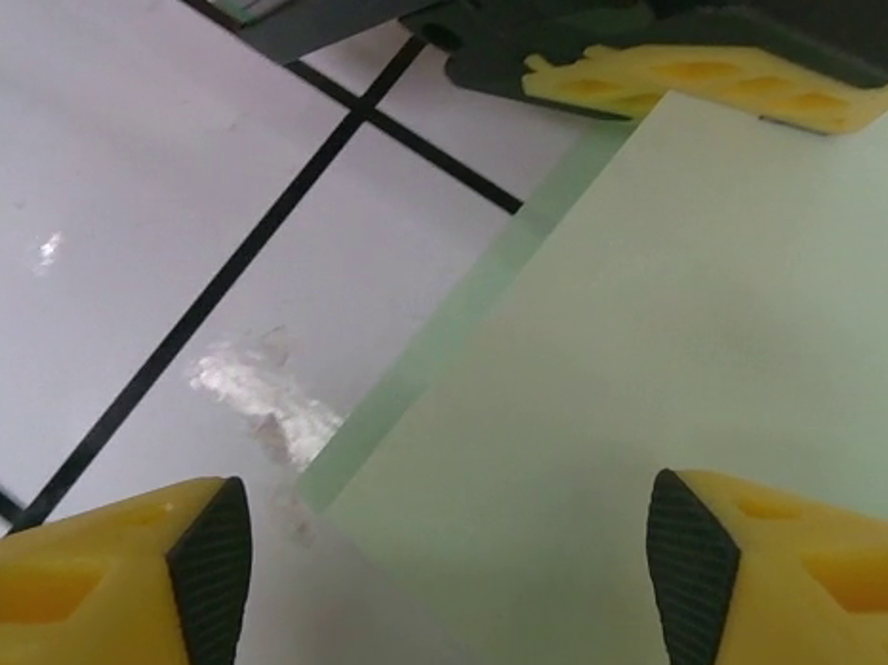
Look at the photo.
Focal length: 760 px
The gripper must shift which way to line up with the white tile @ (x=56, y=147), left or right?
Left.
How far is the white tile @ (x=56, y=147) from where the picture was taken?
~15 centimetres.
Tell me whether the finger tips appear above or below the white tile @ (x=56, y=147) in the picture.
Below.
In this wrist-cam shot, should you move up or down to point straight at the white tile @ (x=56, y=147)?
Up.
